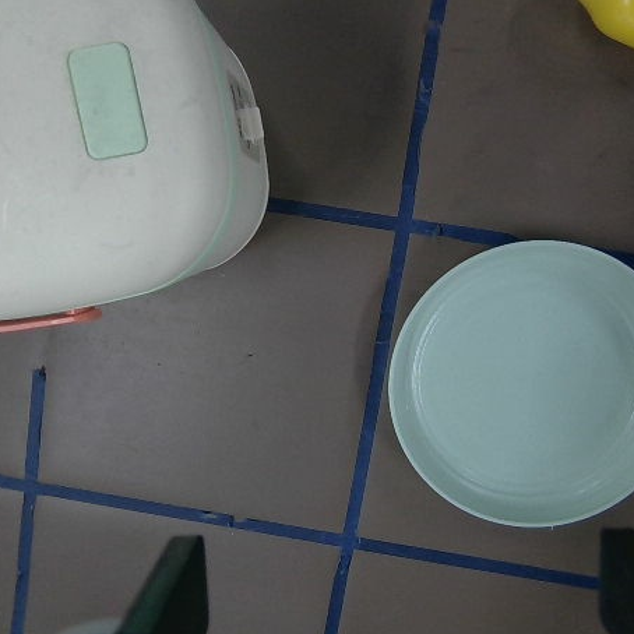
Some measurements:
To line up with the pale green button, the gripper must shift left.
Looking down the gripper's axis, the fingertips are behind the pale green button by 4.8 in.
